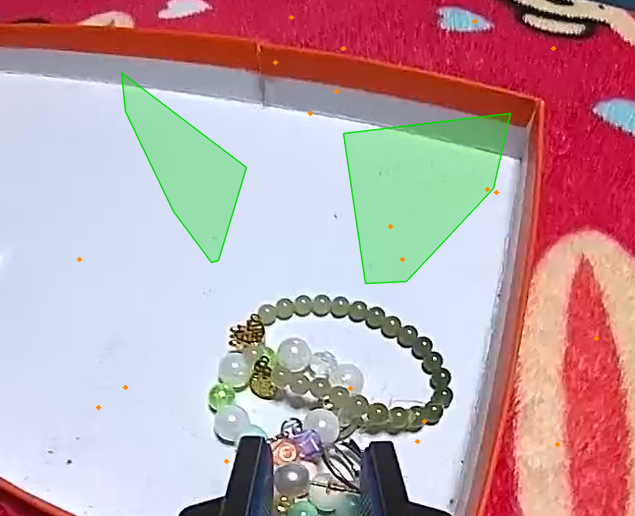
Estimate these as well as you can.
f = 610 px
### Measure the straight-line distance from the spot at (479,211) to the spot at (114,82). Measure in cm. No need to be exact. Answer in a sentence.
The segment joining the spot at (479,211) and the spot at (114,82) has a length of 18 centimeters.

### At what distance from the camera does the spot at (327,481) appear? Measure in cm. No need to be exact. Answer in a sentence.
The distance from the camera to the spot at (327,481) comes out to 14 centimeters.

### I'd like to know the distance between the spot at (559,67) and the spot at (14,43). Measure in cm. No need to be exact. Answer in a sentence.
The distance separating the spot at (559,67) and the spot at (14,43) is roughly 28 centimeters.

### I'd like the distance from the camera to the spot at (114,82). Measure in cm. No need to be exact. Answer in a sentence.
The distance from the camera to the spot at (114,82) comes out to 27 centimeters.

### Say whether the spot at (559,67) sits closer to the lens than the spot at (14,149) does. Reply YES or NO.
NO

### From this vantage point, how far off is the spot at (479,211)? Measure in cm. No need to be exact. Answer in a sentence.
The estimated depth of the spot at (479,211) from the camera is 21 centimeters.

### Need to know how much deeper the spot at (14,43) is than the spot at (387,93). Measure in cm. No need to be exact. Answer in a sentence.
Seen from the camera, the spot at (14,43) lies further off than the spot at (387,93) by about 4 centimeters.

